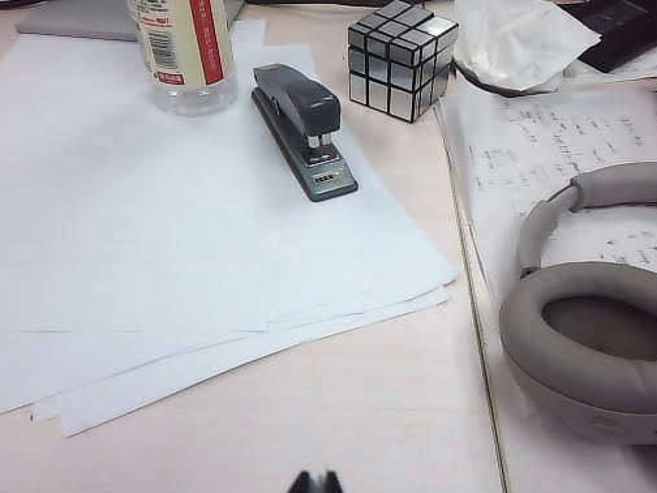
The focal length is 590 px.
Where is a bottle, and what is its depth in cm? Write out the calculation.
Location: (179, 18)
Opposite edges: (137, 30), (227, 15)
Span in pixels = √((227 - 137)² + (30 - 15)²) = 91 px
Real span ≈ 6.0 cm
Depth = focal length × real span / span in pixels = 590 × 6.0 / 91 = 38.9 cm
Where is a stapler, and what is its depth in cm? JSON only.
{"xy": [301, 129], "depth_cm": 37.5}
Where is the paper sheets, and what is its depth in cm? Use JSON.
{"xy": [144, 265], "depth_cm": 33.6}
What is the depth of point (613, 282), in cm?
26.6
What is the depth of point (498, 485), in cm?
25.5
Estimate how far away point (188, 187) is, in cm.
38.3
